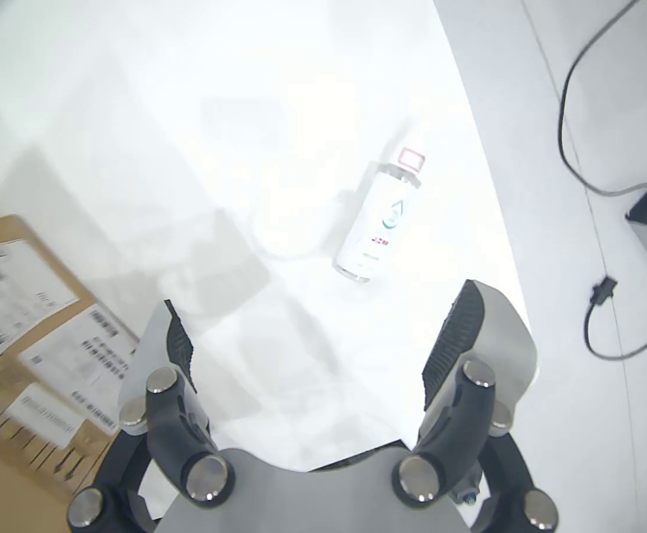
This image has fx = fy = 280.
Looking through the camera, the worktop at x=254, y=107 is about 9.2 inches away.
Looking through the camera, the point at x=236, y=223 is about 10.6 inches away.
The range from the camera to the point at x=348, y=14 is 8.3 inches.
Between the point at x=561, y=195 and the bottle at x=382, y=220, the greater distance from the camera belongs to the point at x=561, y=195.
The picture puts the point at x=494, y=351 at a depth of 3.1 inches.
